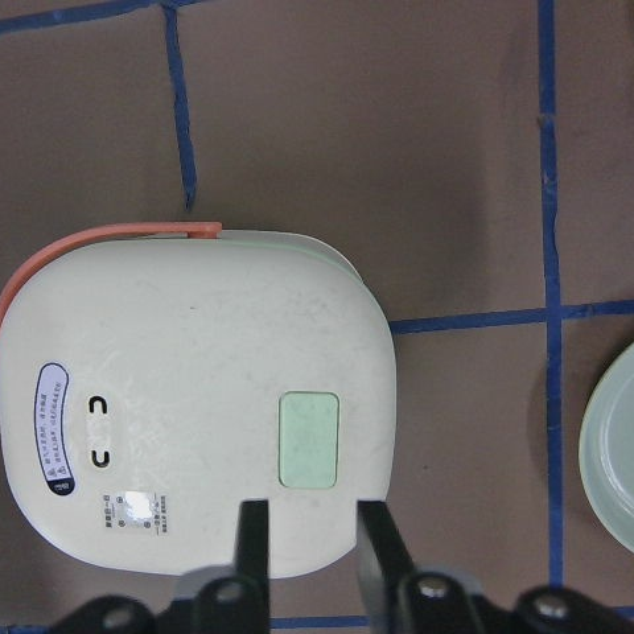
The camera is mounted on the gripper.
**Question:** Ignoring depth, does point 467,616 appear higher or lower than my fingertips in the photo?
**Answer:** Lower

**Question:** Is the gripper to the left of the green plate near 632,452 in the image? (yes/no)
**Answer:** Yes

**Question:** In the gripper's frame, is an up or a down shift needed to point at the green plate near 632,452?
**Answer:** Down

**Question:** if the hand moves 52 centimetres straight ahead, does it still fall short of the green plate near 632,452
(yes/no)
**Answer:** No

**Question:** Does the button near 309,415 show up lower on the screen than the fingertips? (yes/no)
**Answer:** No

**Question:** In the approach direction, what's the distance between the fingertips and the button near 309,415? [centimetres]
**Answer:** 10.4 centimetres

